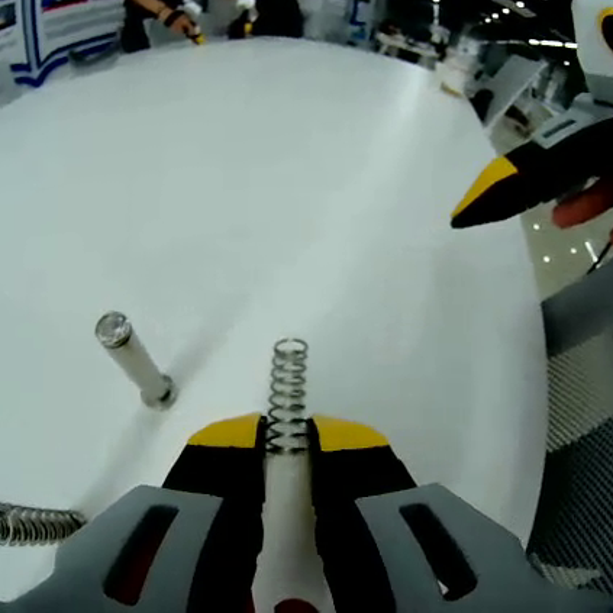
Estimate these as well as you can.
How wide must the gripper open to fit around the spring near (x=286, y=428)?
1.5 cm.

